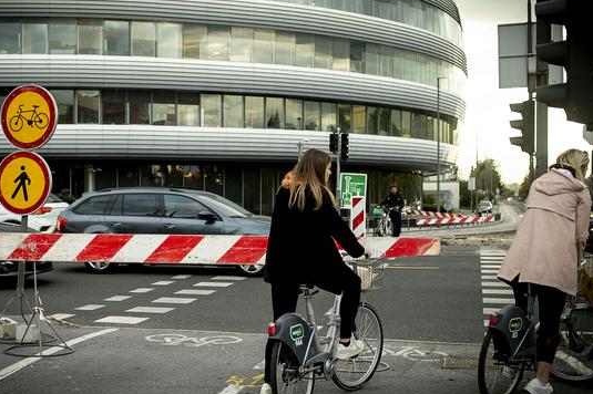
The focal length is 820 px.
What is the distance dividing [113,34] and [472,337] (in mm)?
34788

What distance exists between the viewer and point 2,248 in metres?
8.66

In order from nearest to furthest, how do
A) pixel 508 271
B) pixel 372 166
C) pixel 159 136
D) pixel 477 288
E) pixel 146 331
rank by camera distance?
pixel 508 271, pixel 146 331, pixel 477 288, pixel 159 136, pixel 372 166

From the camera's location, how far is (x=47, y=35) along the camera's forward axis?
40.3 m

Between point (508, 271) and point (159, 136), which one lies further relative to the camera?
point (159, 136)

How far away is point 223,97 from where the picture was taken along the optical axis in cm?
4250

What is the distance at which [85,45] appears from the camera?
4041cm

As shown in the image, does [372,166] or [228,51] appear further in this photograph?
[372,166]

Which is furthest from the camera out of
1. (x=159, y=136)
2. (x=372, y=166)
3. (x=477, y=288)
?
(x=372, y=166)

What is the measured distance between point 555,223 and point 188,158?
3688 centimetres

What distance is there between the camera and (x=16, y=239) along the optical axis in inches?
339

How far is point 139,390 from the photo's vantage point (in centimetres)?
646

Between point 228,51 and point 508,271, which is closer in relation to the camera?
point 508,271

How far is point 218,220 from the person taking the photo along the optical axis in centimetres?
1603

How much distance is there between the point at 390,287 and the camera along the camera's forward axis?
43.6 feet

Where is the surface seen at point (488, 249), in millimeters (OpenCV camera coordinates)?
(5080, 1394, 21966)

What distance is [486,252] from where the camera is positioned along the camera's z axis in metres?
20.6

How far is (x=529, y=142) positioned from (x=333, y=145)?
1177 centimetres

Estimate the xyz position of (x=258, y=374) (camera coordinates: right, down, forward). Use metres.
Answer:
(-0.32, 1.52, 7.03)

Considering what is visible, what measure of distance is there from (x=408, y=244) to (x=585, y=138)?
2163 cm

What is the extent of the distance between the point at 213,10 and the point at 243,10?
1.60 m

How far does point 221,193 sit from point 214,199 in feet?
90.9

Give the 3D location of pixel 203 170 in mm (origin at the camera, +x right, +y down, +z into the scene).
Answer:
(-4970, -1390, 43659)
